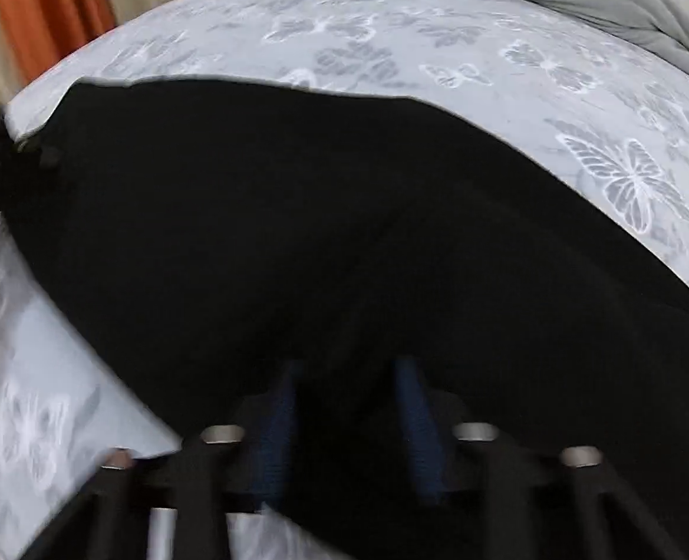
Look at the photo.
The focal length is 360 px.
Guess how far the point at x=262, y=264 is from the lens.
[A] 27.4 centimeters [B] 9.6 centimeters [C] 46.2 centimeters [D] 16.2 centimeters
[D]
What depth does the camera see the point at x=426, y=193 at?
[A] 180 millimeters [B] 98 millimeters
[A]
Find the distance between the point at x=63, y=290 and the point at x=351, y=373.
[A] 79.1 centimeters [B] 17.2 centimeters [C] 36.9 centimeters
[B]
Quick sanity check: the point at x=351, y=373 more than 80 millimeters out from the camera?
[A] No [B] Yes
[B]
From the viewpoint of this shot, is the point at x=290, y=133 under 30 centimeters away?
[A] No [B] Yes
[B]
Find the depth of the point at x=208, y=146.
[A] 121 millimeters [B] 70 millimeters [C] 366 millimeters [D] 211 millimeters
[D]
